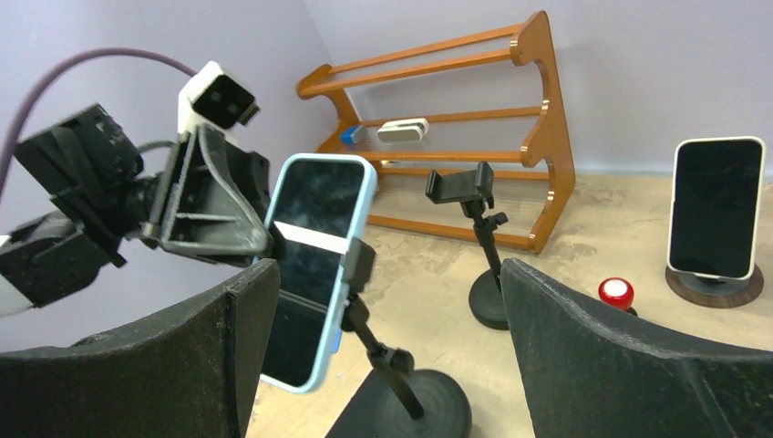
The fingertips would draw level with the red-topped knob at (615, 289) after a forward move of 136 millimeters.
Relative to the gripper, the red-topped knob at (615, 289) is on the right.
